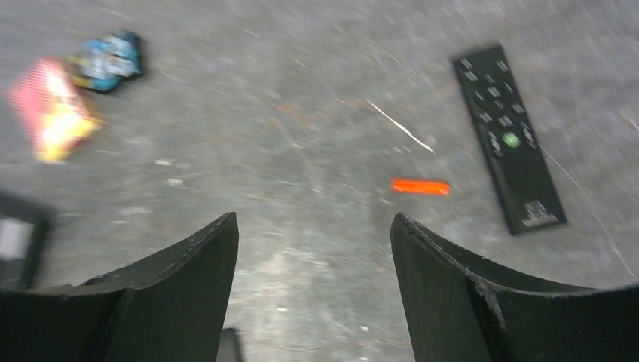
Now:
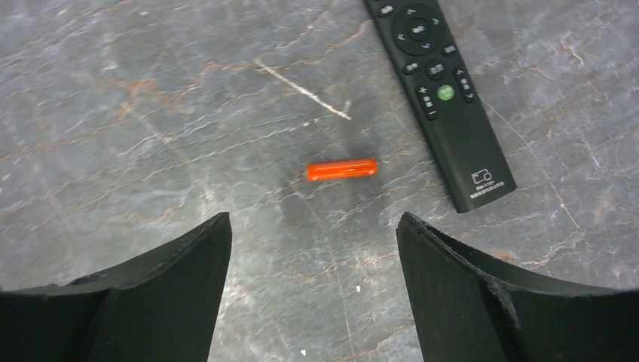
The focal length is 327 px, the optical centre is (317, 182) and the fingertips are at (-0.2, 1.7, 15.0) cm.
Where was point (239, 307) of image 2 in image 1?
[324, 279]
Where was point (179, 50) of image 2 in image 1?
[318, 89]
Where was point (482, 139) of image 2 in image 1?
[538, 178]
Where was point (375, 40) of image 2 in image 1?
[460, 97]
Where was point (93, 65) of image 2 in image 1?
[261, 92]
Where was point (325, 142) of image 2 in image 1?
[410, 165]
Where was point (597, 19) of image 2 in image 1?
out of view
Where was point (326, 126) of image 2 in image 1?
[413, 154]
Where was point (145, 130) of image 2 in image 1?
[283, 137]
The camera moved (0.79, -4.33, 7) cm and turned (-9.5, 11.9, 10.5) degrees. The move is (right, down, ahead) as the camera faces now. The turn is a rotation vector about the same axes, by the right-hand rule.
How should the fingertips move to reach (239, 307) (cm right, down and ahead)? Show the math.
Same point in image 1: (324, 279)
Lens distortion: small
Corrected for the turn = (324, 279) rotated by (9.5, -11.9, -10.5) degrees = (269, 227)
Disparity in y = 227 - 307 = -80 px
Pixels from centre = 227 - 182 = 45 px
Depth = (focal length · move down - pixels from centre · move ahead) / disparity = (327 · (-4.33) - 45 · 7) / (-80) = (-1415.91 - 315) / (-80) = -1730.91 / (-80) = 21.6 cm
Right of the camera = (x - centre x) · depth / focal length = (239 - 317) · 21.6 / 327 = -5.2 cm
Down from the camera = (y - centre y) · depth / focal length = (307 - 182) · 21.6 / 327 = 8.3 cm
From the fingertips = (right, down, depth) - fingertips = (-5.2, 8.3, 21.6) - (-0.2, 1.7, 15.0) = (-5.0, 6.6, 6.6) cm
Between the fingers? no
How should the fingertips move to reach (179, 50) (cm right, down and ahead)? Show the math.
Same point in image 1: (318, 89)
Lens distortion: small
Corrected for the turn = (318, 89) rotated by (9.5, -11.9, -10.5) degrees = (223, 32)
Disparity in x = 223 - 179 = 44 px
Pixels from centre = 223 - 317 = -94 px
Depth = (focal length · move right - pixels from centre · move ahead) / disparity = (327 · 0.79 - (-94) · 7) / 44 = (258.33 - (-658)) / 44 = 916.33 / 44 = 20.8 cm
Right of the camera ≈ -8.9 cm
Down from the camera ≈ -8.5 cm
From the fingertips = (right, down, depth) - fingertips = (-8.9, -8.5, 20.8) - (-0.2, 1.7, 15.0) = (-8.7, -10.2, 5.8) cm
Between the fingers? no
